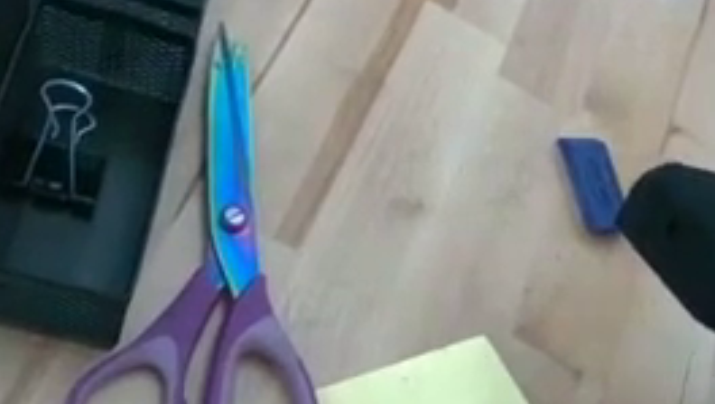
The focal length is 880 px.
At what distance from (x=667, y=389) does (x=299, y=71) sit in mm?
199

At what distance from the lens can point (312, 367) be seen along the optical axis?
303 mm

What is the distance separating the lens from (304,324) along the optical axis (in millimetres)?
310

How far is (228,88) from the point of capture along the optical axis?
345 millimetres

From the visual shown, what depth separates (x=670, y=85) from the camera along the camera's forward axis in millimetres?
453

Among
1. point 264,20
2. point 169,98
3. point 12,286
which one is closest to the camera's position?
point 12,286

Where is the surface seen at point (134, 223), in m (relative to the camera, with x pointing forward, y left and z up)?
(0.304, 0.077, -0.008)

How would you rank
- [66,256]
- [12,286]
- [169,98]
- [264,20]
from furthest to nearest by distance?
[264,20]
[169,98]
[66,256]
[12,286]

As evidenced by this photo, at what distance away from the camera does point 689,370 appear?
0.360 m

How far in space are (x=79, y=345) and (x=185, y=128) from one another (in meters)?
0.096

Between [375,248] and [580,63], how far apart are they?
164mm

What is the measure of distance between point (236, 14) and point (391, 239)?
0.378 feet

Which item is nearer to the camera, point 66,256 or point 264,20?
point 66,256

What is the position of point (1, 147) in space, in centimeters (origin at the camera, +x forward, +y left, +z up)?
(29.8, 11.9, 1.7)

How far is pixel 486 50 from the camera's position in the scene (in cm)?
41.7

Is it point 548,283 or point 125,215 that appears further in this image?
point 548,283

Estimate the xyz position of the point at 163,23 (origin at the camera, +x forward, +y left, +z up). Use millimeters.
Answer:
(322, 69, 62)

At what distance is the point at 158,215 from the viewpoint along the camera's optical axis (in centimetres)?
31.3

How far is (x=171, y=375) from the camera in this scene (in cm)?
27.9

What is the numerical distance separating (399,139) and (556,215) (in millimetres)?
75

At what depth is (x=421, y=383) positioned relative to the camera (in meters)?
0.310

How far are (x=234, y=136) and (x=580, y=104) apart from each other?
0.175 metres

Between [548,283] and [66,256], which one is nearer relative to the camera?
[66,256]
